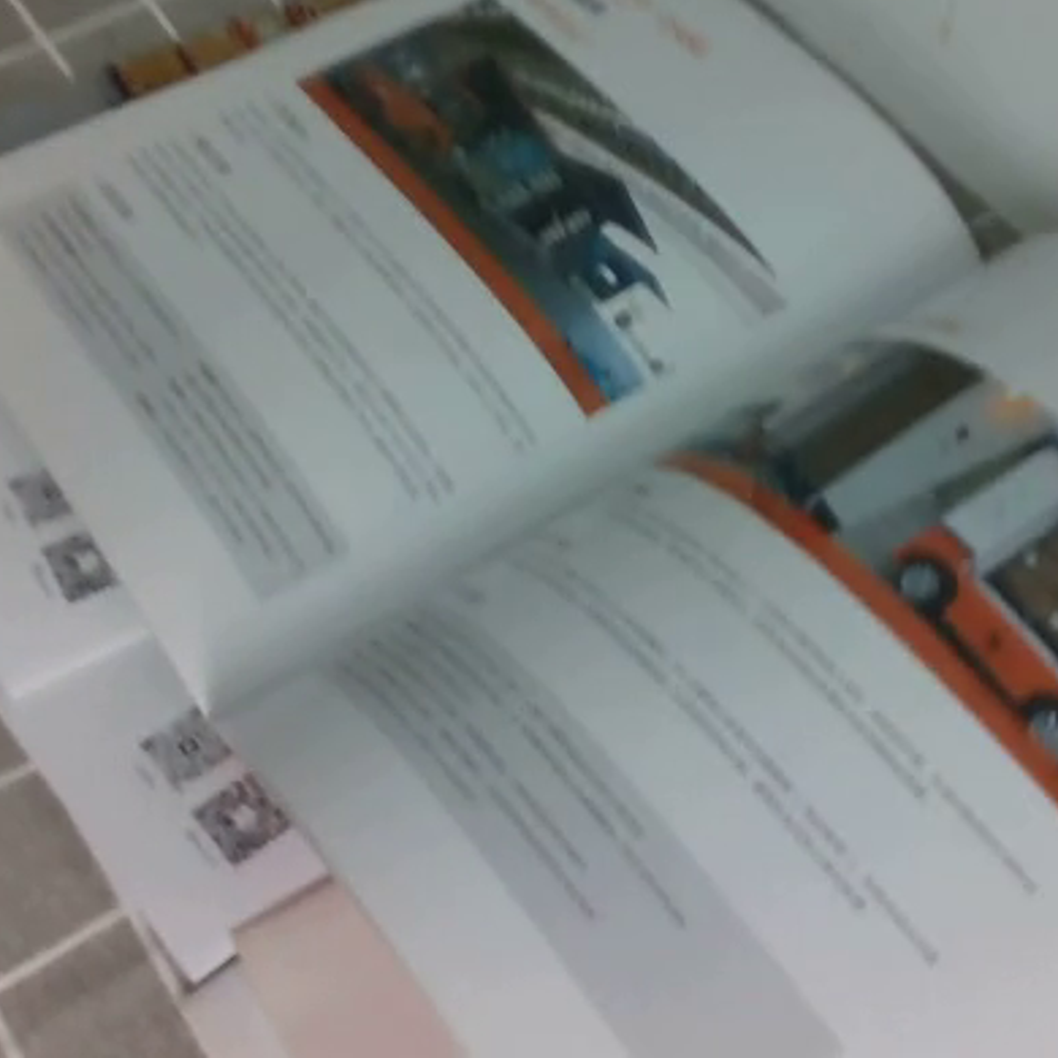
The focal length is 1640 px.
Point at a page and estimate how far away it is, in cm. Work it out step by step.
Pixel: (305, 310)
Edges: (47, 460), (774, 32)
Size in the image = sqrt((774 - 47)^2 + (460 - 32)^2) = 844 px
Physical size ≈ 28.0 cm
Distance from the camera = focal length * physical size / size in the image = 1640 * 28.0 / 844 = 54.4 cm
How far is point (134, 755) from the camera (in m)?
0.439
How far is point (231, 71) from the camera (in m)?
0.567
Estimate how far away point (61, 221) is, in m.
0.521
